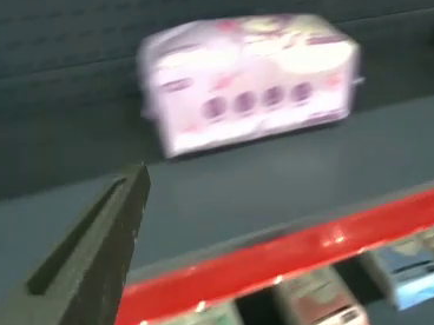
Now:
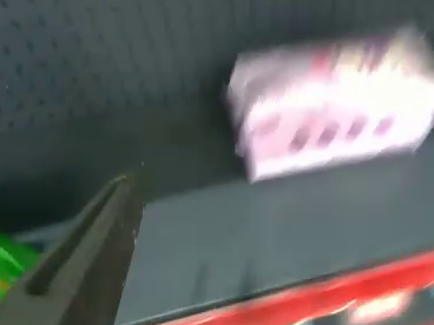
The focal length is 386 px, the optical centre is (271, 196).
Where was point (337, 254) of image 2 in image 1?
[264, 219]
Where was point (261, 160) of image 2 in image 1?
[177, 130]
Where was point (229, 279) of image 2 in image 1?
[141, 253]
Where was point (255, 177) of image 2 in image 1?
[173, 151]
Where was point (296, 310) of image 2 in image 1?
[221, 284]
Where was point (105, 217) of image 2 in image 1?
on the gripper
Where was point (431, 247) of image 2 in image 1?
[362, 204]
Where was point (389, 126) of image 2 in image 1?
[308, 94]
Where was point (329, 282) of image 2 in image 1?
[256, 246]
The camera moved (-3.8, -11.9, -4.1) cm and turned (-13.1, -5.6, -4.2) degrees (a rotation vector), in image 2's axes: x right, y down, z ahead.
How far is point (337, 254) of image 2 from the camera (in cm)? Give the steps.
In image 1: (264, 219)
Lens distortion: small
Corrected for the turn = (264, 219) rotated by (13.1, 5.6, 4.2) degrees = (304, 131)
Disparity in y = 131 − 254 = -123 px
Pixels from centre = 131 − 196 = -65 px
Depth = (focal length × move down − pixels from centre × move ahead) / disparity = (386 × (-11.9) − (-65) × (-4.1)) / (-123) = (-4593.4 − 266.5) / (-123) = -4859.9 / (-123) = 39.5 cm
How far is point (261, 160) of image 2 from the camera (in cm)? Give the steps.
In image 1: (177, 130)
Lens distortion: small
Corrected for the turn = (177, 130) rotated by (13.1, 5.6, 4.2) degrees = (220, 30)
Disparity in y = 30 − 160 = -130 px
Pixels from centre = 30 − 196 = -166 px
Depth = (focal length × move down − pixels from centre × move ahead) / disparity = (386 × (-11.9) − (-166) × (-4.1)) / (-130) = (-4593.4 − 680.6) / (-130) = -5274 / (-130) = 40.6 cm
